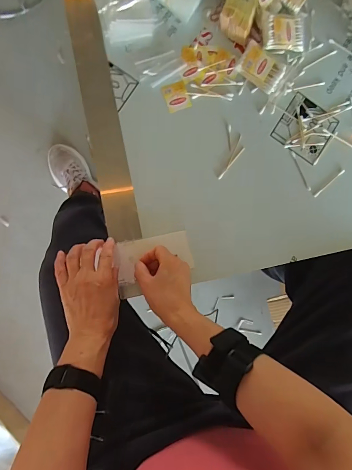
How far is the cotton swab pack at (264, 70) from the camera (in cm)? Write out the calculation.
Edge pixels: (242, 54), (279, 82)
Real size ≈ 7.5 cm
Size in pixels = √((279 − 242)² + (82 − 54)²) = 46 px
Focal length ≈ 320 px
Depth = focal length × real size ÷ size in pixels = 320 × 7.5 ÷ 46 = 52.2 cm
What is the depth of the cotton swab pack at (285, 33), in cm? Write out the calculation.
Edge pixels: (262, 33), (303, 33)
Real size ≈ 6.7 cm
Size in pixels = 303 − 262 = 41 px
Depth = focal length × real size ÷ size in pixels = 320 × 6.7 ÷ 41 = 52.3 cm
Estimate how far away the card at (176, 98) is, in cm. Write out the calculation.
Edge pixels: (171, 83), (181, 110)
Real size ≈ 4.6 cm
Size in pixels = √((181 − 171)² + (110 − 83)²) = 29 px
Depth = focal length × real size ÷ size in pixels = 320 × 4.6 ÷ 29 = 50.8 cm
